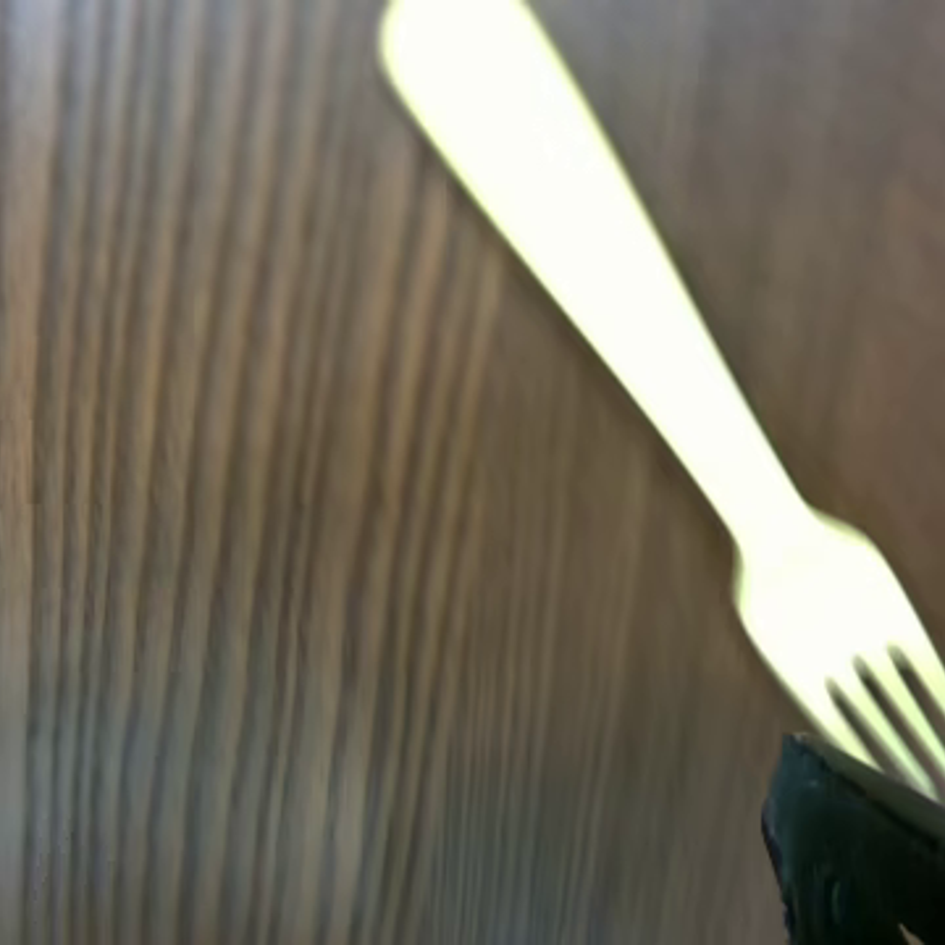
State the lateral offset of the pale utensil near (476, 69) with respect to the gripper tips. I need it in inches.
right: 0.7 inches
The pale utensil near (476, 69) is how far from the camera?
A: 8.7 inches
B: 14.4 inches
C: 5.2 inches
D: 23.7 inches
C
Camera frame question: should the TCP go up or down to point at the pale utensil near (476, 69)?
A: down
B: up
B
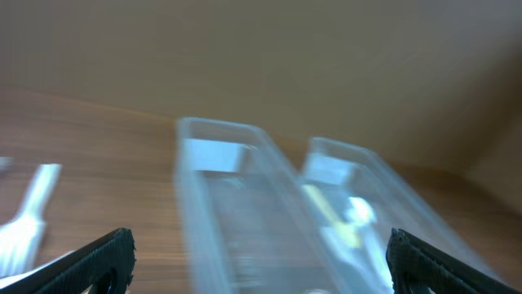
State the lateral offset of the pale utensil near (22, 231) with respect to the gripper tips.
A: right: 9.3 inches
B: left: 9.3 inches
B
The pale utensil near (22, 231) is how far from the camera?
A: 4.7 inches
B: 22.2 inches
C: 10.2 inches
D: 48.1 inches
C
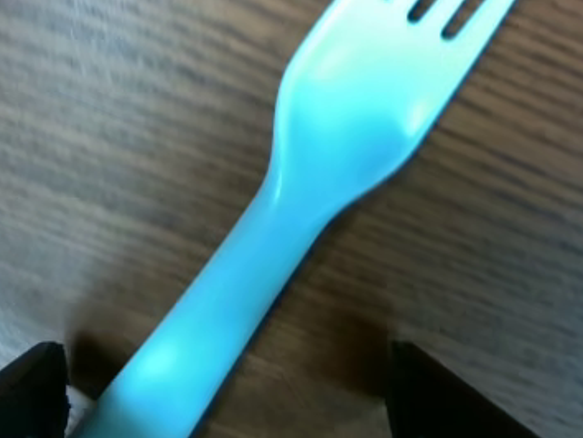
State the lateral offset of the light blue plastic fork with respect to the gripper tips.
A: right: 1.0 inches
B: left: 1.0 inches
A
The light blue plastic fork is how far from the camera?
A: 7.5 inches
B: 1.8 inches
C: 0.8 inches
D: 3.6 inches
D
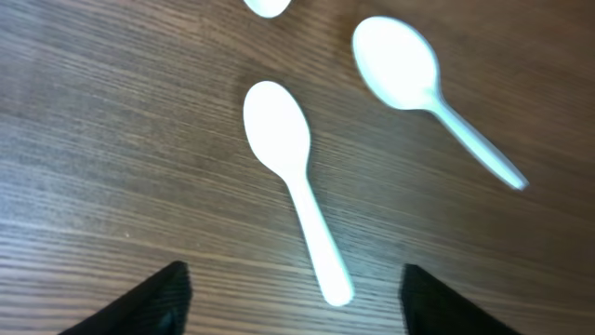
State the lateral offset of the pale utensil near (277, 131) with respect to the gripper tips. I need it in inches.
left: 0.4 inches
The pale utensil near (277, 131) is how far from the camera?
A: 6.5 inches
B: 12.1 inches
A
